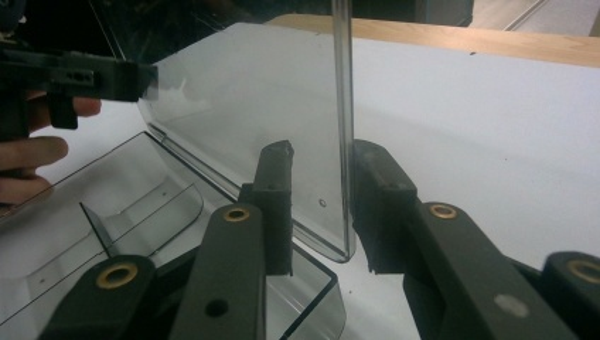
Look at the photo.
Prompt: what is the distance from camera to the spot at <88, 237> minus the distance to the spot at <391, 268>
Roughly is fine. Tell me briefly.
Response: Close to 13 cm.

Prompt: What's the distance from my viewpoint to the spot at <420, 183>? Roughly is fine. Tell me briefly.
Response: About 18 cm from the camera.

Prompt: quick q: the spot at <554, 74> under 57 cm from the cam?
Response: Yes

Prompt: the camera and the spot at <597, 106> more than 48 cm apart?
Response: No

Prompt: How far is the spot at <486, 34> from where the picture was taken? Roughly is fine. Tell me briefly.
Response: Depth: 35 cm.

Prompt: I want to know how far the spot at <432, 275> is from the camera. Roughly is fine. Tell me briefly.
Response: The camera is 6 cm from the spot at <432, 275>.

Prompt: What is the direct line distance between the spot at <420, 183> and the spot at <391, 268>? Roughly is fine. Tell me briefly.
Response: I get 12 cm.

